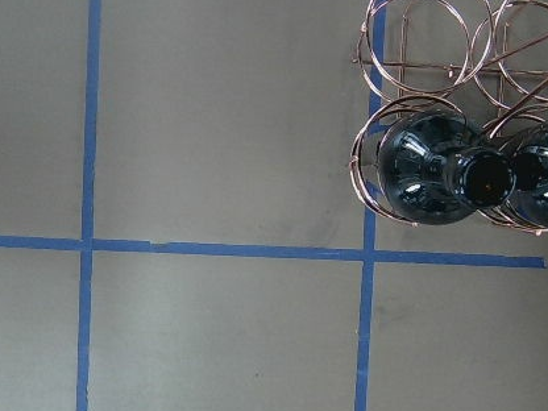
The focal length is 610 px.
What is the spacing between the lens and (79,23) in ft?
1.769

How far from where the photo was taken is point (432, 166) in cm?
34.4

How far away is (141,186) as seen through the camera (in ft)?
1.763

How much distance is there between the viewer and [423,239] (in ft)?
1.725

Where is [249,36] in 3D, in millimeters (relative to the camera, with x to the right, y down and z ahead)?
(-20, -144, 532)

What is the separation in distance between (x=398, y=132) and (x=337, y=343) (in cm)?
22.9

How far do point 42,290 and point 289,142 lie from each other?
0.249 metres

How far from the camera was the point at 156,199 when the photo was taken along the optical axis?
0.537m

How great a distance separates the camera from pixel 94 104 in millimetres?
539

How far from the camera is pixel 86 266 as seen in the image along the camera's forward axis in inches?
21.25

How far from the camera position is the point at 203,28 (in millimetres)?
534

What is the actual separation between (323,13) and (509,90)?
172 mm

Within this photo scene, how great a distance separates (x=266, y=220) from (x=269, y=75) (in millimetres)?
124

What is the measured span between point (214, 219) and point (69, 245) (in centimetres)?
12.7

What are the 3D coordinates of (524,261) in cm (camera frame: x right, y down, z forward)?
(21.9, 4.9, 52.1)

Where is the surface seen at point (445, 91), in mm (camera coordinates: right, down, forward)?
(147, -97, 523)

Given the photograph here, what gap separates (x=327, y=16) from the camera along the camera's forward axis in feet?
1.736

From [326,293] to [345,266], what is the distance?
2.9 centimetres
